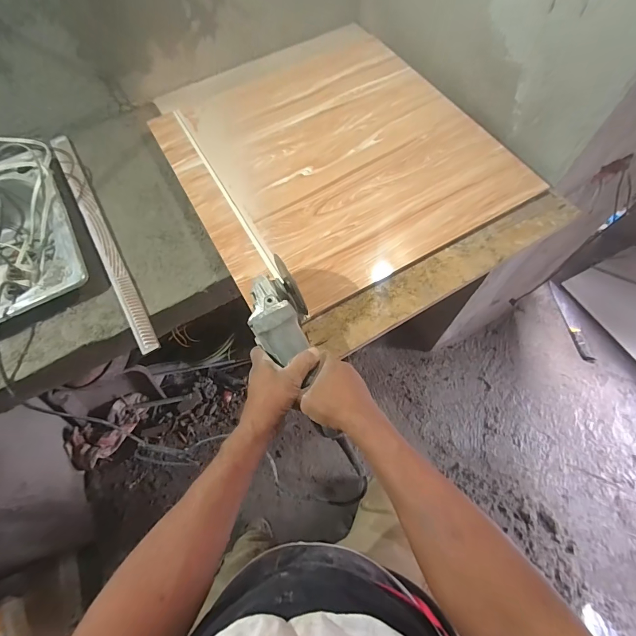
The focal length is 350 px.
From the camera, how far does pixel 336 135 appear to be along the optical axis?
746 mm

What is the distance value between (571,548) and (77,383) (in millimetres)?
1790

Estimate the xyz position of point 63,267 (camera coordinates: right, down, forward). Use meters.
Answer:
(-0.450, -0.090, 0.612)

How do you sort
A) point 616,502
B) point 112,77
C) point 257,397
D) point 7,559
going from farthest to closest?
point 616,502
point 7,559
point 112,77
point 257,397

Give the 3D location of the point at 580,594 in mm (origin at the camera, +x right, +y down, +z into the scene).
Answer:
(862, 908, 1135)

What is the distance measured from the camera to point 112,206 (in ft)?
2.367

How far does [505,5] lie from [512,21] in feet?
0.093

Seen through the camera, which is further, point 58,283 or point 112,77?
point 112,77

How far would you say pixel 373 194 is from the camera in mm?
664

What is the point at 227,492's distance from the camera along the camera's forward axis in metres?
0.359

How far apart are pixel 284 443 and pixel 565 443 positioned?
43.54 inches

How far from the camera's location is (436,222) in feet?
2.055

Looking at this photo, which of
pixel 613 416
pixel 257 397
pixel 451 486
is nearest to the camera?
pixel 451 486

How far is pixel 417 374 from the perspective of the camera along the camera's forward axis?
58.01 inches

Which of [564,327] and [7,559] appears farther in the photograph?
[564,327]

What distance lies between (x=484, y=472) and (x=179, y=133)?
4.746 feet

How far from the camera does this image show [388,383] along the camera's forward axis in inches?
57.56

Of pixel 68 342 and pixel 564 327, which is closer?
pixel 68 342

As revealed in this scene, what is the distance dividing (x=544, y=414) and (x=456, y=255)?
1154 mm

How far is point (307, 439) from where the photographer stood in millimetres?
1368

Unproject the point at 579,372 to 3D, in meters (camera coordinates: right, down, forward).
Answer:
(1.116, 0.232, 1.473)

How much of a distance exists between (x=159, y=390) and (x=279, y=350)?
4.022ft

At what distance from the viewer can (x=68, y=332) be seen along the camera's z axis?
0.597 metres
